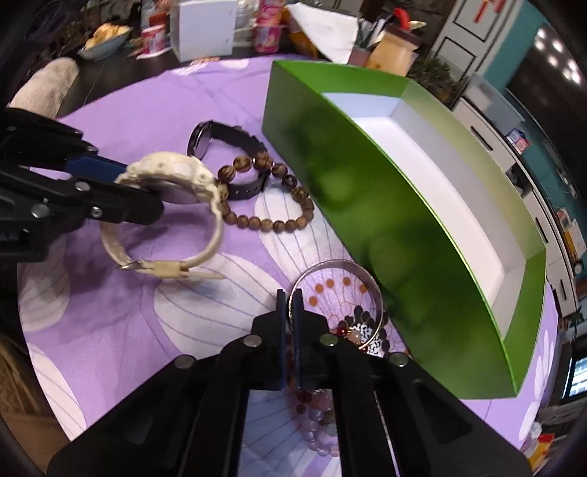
depth to the surface at <140, 254> (inches): 4.8
camera-nearest of the surface at <383, 244> and the surface at <330, 50>: surface at <383, 244>
the surface at <406, 306> z distance from camera (inches): 4.7
farther object (the surface at <125, 261> | the surface at <181, 386>): surface at <125, 261>
